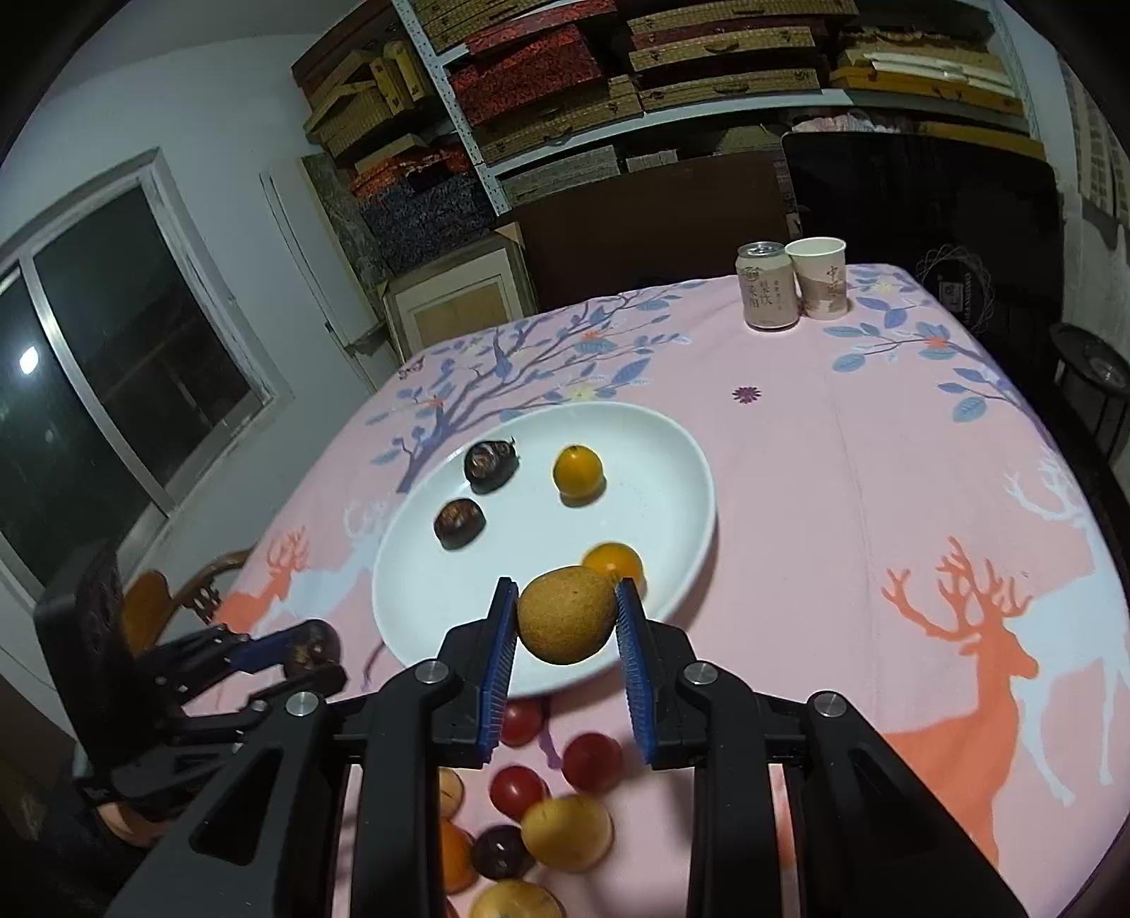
Which way would a fan aimed from the paper cup at the round yellow-orange fruit at x=578, y=473 push the air, right or left as seen by the camera?
1) right 2) left
2
After turning the picture upside down, would the paper cup end up nearer the top edge than the red tomato at x=594, y=760?
1) no 2) yes
1
A vertical line sweeps across the photo from left to right. Which does it reach last, the round yellow-orange fruit at x=578, y=473 or the paper cup?
1) the paper cup 2) the round yellow-orange fruit
1
